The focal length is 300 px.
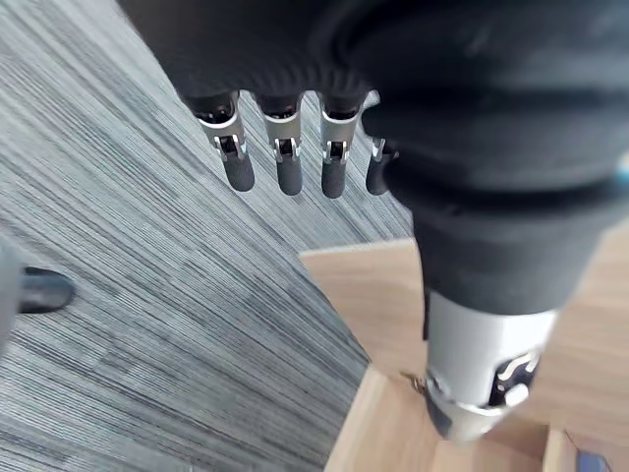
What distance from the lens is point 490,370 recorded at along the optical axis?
86 millimetres

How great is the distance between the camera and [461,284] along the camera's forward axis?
7.2 centimetres

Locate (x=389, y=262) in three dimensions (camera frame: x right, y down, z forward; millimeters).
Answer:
(106, 28, 479)

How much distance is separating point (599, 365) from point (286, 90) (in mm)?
494

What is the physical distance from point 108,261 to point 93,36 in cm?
39.0

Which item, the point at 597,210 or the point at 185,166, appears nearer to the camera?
the point at 597,210

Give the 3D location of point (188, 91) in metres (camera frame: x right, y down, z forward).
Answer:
(-0.034, -0.038, 0.074)

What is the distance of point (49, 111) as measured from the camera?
1.536 feet

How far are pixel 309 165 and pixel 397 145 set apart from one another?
0.76 m

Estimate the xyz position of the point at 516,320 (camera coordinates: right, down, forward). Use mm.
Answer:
(47, 18, 73)

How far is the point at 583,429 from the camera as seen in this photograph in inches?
18.23

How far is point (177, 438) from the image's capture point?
21.30 inches

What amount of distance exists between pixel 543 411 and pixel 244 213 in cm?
66.1

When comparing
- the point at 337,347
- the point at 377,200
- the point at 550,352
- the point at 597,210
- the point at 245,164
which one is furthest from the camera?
the point at 377,200

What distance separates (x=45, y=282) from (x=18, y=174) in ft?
0.55

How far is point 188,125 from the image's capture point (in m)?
0.60

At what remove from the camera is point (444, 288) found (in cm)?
7.7

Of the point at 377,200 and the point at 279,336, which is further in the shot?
the point at 377,200

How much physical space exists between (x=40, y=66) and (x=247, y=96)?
1.169ft

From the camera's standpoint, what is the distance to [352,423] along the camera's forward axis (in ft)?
2.51

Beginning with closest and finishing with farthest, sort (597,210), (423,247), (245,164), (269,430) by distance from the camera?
(597,210), (423,247), (245,164), (269,430)

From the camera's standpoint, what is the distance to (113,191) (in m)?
0.52

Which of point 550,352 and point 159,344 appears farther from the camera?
point 159,344
